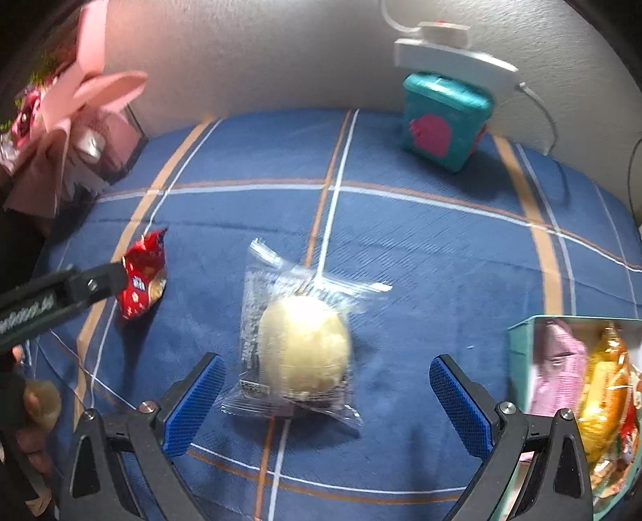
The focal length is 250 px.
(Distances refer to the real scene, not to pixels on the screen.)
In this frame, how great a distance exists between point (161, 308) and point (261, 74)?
30.0cm

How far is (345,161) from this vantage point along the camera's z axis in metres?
0.217

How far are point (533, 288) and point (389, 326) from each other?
13.3 centimetres

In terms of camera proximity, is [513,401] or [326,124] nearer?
[513,401]

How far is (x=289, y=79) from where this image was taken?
0.234m

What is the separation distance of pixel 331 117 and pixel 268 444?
0.335m

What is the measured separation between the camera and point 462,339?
144 millimetres

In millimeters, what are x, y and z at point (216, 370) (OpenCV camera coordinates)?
(-49, 40, 99)

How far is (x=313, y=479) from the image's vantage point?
11.8cm

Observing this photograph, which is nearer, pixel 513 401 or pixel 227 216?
pixel 513 401

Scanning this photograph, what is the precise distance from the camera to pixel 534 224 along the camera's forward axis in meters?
0.174

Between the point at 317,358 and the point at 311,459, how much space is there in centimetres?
7.5

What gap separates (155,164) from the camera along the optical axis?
26.6 cm

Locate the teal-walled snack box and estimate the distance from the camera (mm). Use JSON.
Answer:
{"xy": [522, 344], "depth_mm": 118}

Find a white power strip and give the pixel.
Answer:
[454,56]

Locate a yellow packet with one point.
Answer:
(605, 385)

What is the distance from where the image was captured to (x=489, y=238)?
172 mm

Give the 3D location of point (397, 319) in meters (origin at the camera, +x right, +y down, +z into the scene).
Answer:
(0.047, 0.024, 0.155)

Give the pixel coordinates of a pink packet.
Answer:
[557, 372]

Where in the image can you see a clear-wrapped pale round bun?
[301,341]

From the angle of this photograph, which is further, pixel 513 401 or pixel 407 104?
pixel 407 104

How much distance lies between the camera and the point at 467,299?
0.507 feet
